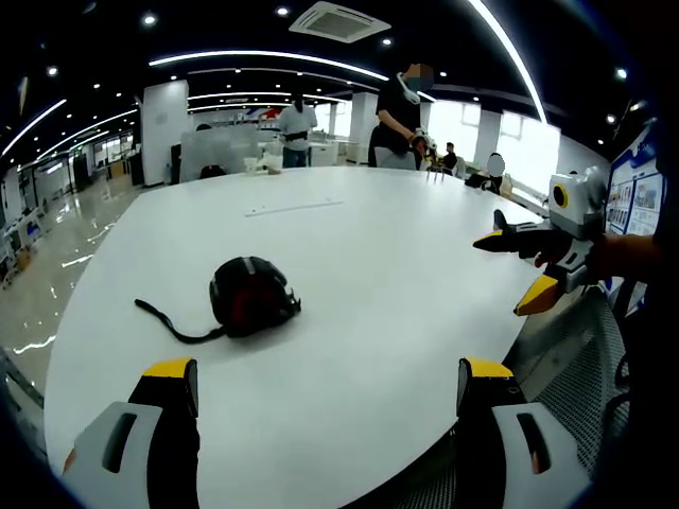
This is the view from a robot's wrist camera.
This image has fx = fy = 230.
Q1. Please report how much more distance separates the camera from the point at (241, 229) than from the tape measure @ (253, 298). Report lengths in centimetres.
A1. About 27.0 cm.

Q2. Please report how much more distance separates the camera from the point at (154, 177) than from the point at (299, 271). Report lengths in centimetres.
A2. About 345.1 cm.

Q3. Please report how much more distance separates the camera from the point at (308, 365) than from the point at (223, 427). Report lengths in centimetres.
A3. About 7.7 cm.

